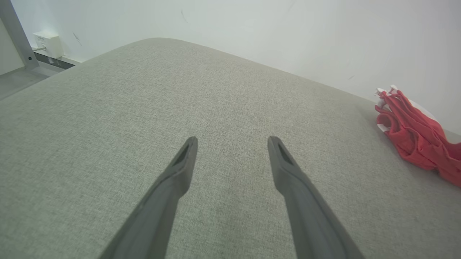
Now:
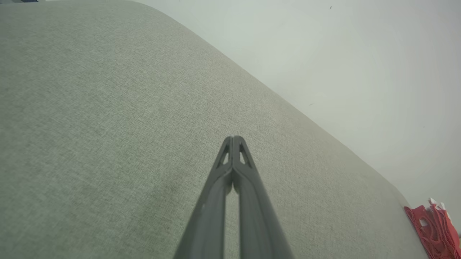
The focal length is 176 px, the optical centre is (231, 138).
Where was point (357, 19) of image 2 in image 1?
out of view
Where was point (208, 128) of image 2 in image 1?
[241, 138]
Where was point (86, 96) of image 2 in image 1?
[122, 138]
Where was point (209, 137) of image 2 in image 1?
[244, 146]
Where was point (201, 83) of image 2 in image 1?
[223, 93]
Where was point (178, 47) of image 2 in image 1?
[194, 66]
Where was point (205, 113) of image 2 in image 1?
[234, 122]
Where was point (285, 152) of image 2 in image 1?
[335, 141]
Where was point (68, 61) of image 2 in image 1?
[101, 110]
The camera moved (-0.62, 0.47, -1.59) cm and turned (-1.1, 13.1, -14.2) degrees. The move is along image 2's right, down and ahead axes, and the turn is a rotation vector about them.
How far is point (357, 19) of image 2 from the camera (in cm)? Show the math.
Match in image 1: out of view, so can't triangulate
Estimated depth: about 48.7 cm
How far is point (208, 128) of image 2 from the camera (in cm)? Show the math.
Match in image 1: (241, 138)
Lens distortion: small
Without the rotation = (241, 138) rotated by (1.1, -13.1, 14.2) degrees = (201, 132)
Parallax in x = 201 - 208 = -7 px, too small to triangulate
Estimated depth: about 21.9 cm
